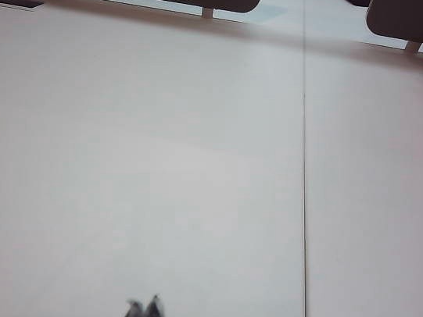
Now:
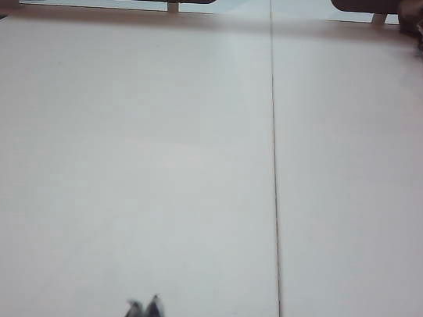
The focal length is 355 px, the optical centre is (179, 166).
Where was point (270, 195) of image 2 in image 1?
[298, 208]
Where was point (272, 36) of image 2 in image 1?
[305, 52]
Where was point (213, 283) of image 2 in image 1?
[238, 288]
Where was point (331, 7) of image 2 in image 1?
[366, 30]
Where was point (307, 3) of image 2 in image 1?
[341, 23]
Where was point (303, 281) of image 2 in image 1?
[329, 297]
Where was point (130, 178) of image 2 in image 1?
[160, 175]
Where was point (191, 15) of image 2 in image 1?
[225, 22]
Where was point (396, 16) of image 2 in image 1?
out of view
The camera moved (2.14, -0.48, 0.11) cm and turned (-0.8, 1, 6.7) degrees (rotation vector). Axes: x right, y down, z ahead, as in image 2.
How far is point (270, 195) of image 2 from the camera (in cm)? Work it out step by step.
Match in image 1: (298, 208)
Lens distortion: small
Corrected for the turn = (298, 208) rotated by (0.8, -1, -6.7) degrees = (295, 189)
Shift in x = 295 - 270 = 25 px
Pixels from centre = 295 - 179 = 116 px
Depth = (focal length * move right - pixels from centre * move ahead) / shift = (355 * 2.14 - 116 * 0.11) / 25 = (759.7 - 12.76) / 25 = 746.94 / 25 = 29.9 cm
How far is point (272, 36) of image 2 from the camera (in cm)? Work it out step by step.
Match in image 1: (305, 52)
Lens distortion: small
Corrected for the turn = (305, 52) rotated by (0.8, -1, -6.7) degrees = (284, 34)
Shift in x = 284 - 272 = 12 px
Pixels from centre = 284 - 179 = 105 px
Depth = (focal length * move right - pixels from centre * move ahead) / shift = (355 * 2.14 - 105 * 0.11) / 12 = (759.7 - 11.55) / 12 = 748.15 / 12 = 62.3 cm
